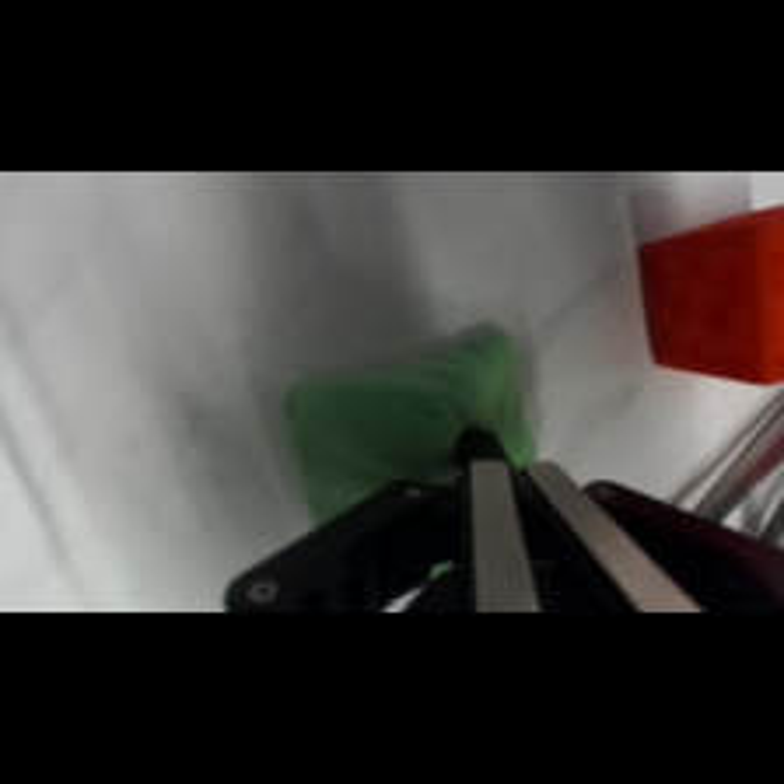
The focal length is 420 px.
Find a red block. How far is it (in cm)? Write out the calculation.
Position in the image: (715, 295)
Edge pixels: (712, 229), (712, 372)
Span in the image = 372 − 229 = 143 px
Physical span ≈ 5.3 cm
Distance from the camera = focal length × physical span / span in the image = 420 × 5.3 / 143 = 15.6 cm
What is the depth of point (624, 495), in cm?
10.4
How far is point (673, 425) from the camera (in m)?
0.198
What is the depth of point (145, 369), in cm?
16.3
